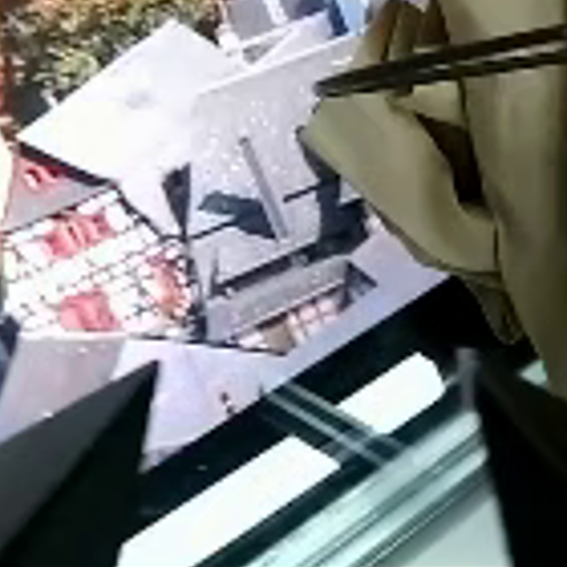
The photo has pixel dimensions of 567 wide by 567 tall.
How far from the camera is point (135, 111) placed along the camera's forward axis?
33.6cm

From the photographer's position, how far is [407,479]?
0.423m

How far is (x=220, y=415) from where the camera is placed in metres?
0.372

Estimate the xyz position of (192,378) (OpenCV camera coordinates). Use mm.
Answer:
(-34, 35, 363)

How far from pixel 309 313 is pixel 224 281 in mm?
40

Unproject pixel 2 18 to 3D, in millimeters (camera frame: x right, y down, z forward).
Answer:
(-90, -85, 310)

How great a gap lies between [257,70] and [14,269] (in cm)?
11.3

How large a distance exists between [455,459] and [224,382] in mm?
122

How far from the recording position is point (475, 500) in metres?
0.441

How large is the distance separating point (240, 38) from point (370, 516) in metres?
0.207

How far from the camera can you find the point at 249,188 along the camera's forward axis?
362 millimetres

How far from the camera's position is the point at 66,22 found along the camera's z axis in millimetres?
320

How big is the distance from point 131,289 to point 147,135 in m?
0.055

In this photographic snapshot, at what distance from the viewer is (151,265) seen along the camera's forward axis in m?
0.348

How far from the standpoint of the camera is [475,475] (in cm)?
43.9

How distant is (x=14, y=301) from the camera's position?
0.326 metres

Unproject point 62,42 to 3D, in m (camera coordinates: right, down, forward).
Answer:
(-0.073, -0.080, 0.320)

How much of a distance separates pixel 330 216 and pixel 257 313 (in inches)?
1.88
